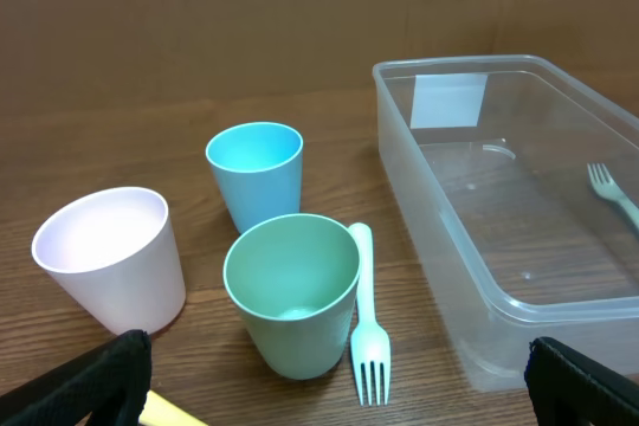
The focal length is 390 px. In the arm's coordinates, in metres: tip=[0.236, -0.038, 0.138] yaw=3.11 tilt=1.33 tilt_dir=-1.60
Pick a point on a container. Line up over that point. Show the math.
Container: at (542, 268)
Spot straight below the gripper: below the image
Error right in the image ≈ 0.164 m
Error up in the image ≈ 0.162 m
Image right, in the arm's axes = (cos(yaw), sin(yaw)) = (cos(3.11), sin(3.11)) = (-1.000, 0.032)
Image up, in the arm's axes = (-sin(yaw), cos(yaw)) = (-0.032, -1.000)
Move = error right × image right + error up × image up = 0.164 × (-1.000, 0.032) + 0.162 × (-0.032, -1.000) = (-0.169, -0.157) m
Goal = tip + move = (0.236, -0.038) + (-0.169, -0.157) = (0.067, -0.195) m
Distance to move = √((-0.169)² + (-0.157)²) = 0.231 m
Lined up before the move (within 0.02 m)? 0.231 ≥ 0.02, so no
